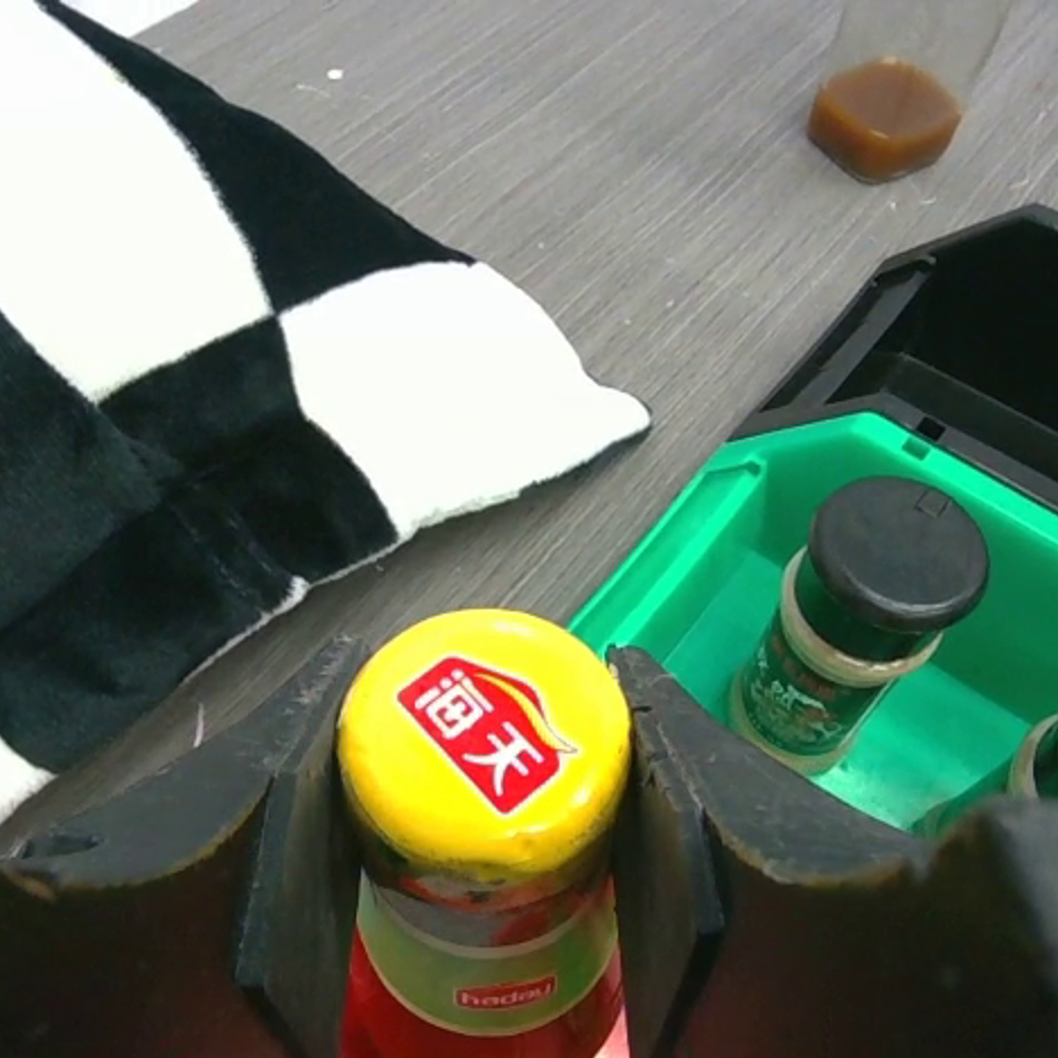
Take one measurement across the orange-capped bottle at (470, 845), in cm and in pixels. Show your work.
Actual span ≈ 2.6 cm
Endpoints: (364, 845), (605, 845)
Span in pixels = 605 - 364 = 241 px
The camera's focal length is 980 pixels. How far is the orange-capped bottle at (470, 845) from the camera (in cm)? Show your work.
Distance from the camera = focal length * actual span / span in pixels = 980 * 2.6 / 241 = 10.6 cm
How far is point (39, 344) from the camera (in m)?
0.216
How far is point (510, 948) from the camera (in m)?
0.118
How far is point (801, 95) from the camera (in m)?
0.491
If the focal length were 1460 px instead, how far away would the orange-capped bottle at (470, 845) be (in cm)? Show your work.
Distance from the camera = focal length * actual span / span in pixels = 1460 * 2.6 / 241 = 15.8 cm
